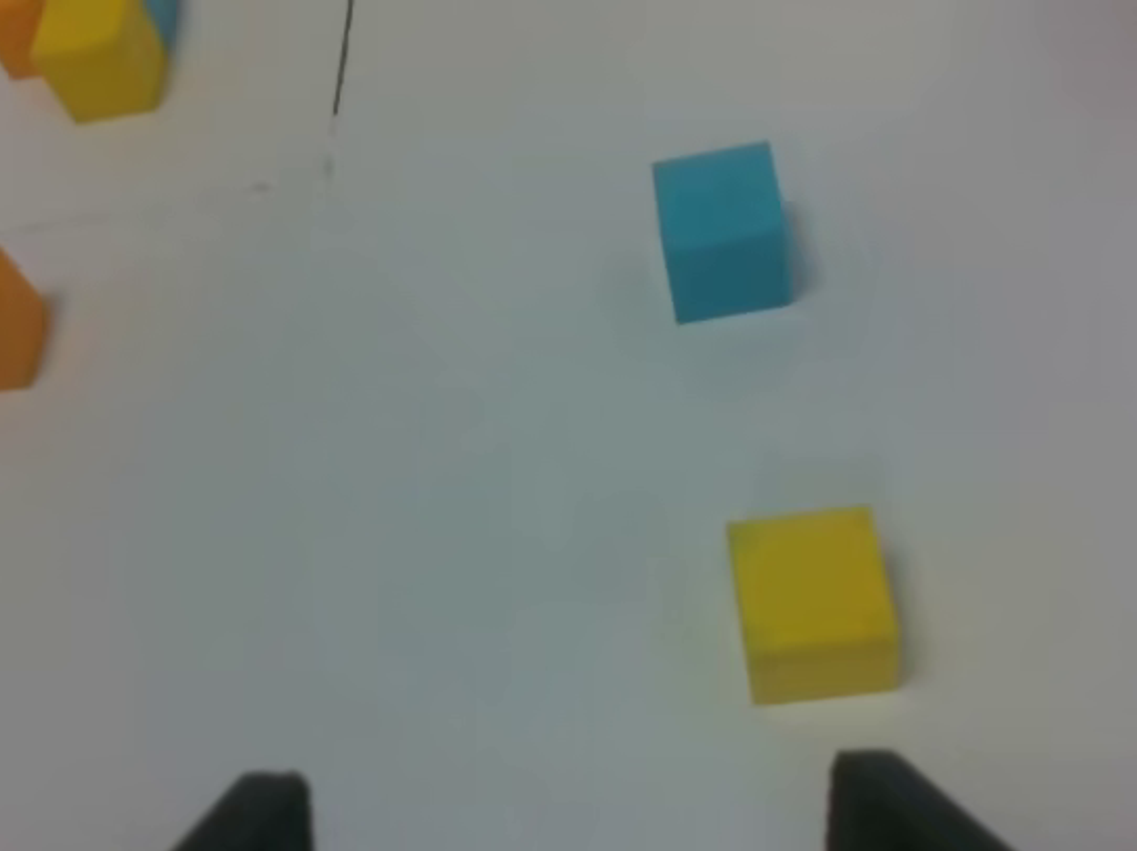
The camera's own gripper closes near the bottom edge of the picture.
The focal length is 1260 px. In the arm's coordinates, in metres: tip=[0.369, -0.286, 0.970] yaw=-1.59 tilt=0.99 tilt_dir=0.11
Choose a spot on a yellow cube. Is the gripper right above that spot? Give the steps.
Yellow cube: pixel (812, 585)
Spot straight below the gripper: below the picture
Gap right in the picture: about 0.042 m
Gap up in the picture: about 0.132 m
Picture right, in the arm's axes = (cos(yaw), sin(yaw)) = (cos(-1.59), sin(-1.59)) = (-0.019, -1.000)
Picture up, in the arm's axes = (-sin(yaw), cos(yaw)) = (1.000, -0.019)
Move = gap right * picture right + gap up * picture up = 0.042 * (-0.019, -1.000) + 0.132 * (1.000, -0.019) = (0.131, -0.045) m
Goal = tip + move = (0.369, -0.286) + (0.131, -0.045) = (0.500, -0.331) m
Length of the move = sqrt(0.131^2 + (-0.045)^2) = 0.139 m
Lined up (within 0.02 m)? 0.139 >= 0.02, so no
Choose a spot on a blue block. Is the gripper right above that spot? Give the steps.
Blue block: pixel (718, 200)
Spot straight below the gripper: below the picture
Gap right in the picture: about 0.032 m
Gap up in the picture: about 0.274 m
Picture right, in the arm's axes = (cos(yaw), sin(yaw)) = (cos(-1.59), sin(-1.59)) = (-0.019, -1.000)
Picture up, in the arm's axes = (-sin(yaw), cos(yaw)) = (1.000, -0.019)
Move = gap right * picture right + gap up * picture up = 0.032 * (-0.019, -1.000) + 0.274 * (1.000, -0.019) = (0.273, -0.037) m
Goal = tip + move = (0.369, -0.286) + (0.273, -0.037) = (0.642, -0.323) m
Length of the move = sqrt(0.273^2 + (-0.037)^2) = 0.275 m
Lined up (within 0.02 m)? 0.275 >= 0.02, so no
